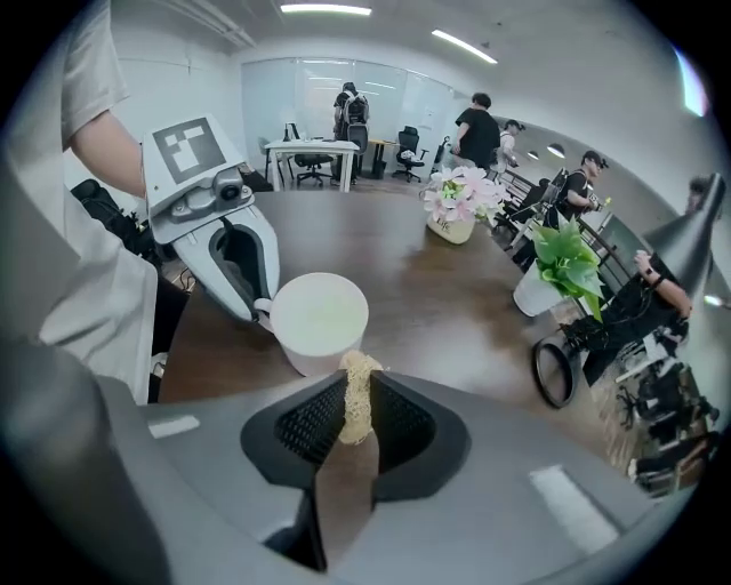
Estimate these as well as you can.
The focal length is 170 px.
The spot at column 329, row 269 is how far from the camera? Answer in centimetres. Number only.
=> 29.9
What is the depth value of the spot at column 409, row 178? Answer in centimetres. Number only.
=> 342.6
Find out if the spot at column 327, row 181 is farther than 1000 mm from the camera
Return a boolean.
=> true
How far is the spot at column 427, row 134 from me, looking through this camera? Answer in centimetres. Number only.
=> 307.2
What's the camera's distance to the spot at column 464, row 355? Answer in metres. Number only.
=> 0.227
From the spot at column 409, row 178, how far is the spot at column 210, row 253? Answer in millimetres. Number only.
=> 4235
